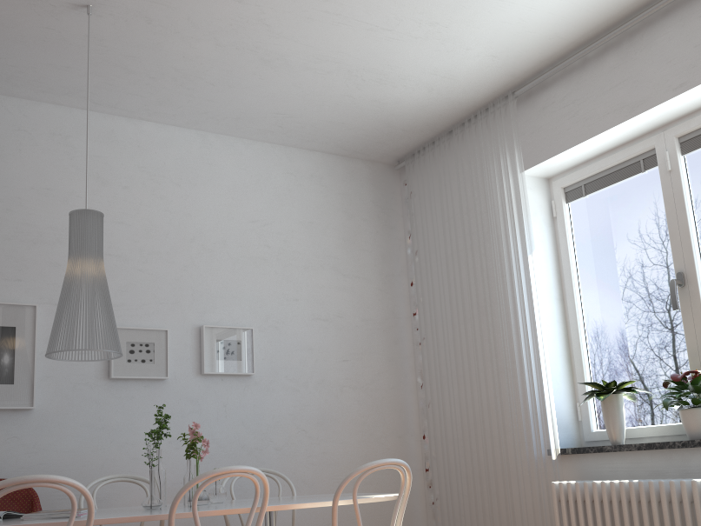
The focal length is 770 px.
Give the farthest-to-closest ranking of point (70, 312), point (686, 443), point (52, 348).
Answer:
point (686, 443) > point (70, 312) > point (52, 348)

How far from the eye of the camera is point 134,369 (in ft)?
13.1

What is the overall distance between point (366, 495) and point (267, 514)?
0.44 m

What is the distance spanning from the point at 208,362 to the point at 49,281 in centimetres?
94

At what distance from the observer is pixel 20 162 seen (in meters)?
4.00

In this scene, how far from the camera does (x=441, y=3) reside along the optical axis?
140 inches

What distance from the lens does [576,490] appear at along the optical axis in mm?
3539

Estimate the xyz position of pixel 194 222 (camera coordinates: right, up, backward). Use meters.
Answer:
(-0.91, 0.24, -4.45)

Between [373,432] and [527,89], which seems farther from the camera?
[373,432]

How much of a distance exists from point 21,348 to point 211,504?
4.36ft

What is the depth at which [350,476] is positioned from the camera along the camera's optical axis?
9.22 feet

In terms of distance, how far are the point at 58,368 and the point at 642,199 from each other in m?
3.08

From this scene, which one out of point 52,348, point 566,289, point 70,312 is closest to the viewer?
point 52,348

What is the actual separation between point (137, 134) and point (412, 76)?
158cm

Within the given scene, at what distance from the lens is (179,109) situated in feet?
14.2

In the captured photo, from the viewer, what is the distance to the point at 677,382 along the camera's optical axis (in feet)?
11.3

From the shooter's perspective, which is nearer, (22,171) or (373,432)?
(22,171)

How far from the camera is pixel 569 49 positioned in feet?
13.2

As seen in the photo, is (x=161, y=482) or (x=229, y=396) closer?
(x=161, y=482)

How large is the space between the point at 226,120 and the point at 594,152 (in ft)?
6.75

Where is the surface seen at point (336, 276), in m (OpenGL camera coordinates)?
(-0.09, -0.09, -4.88)

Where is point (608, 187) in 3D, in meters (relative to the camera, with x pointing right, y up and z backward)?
(1.36, 0.40, -4.16)

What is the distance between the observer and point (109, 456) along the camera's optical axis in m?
3.85
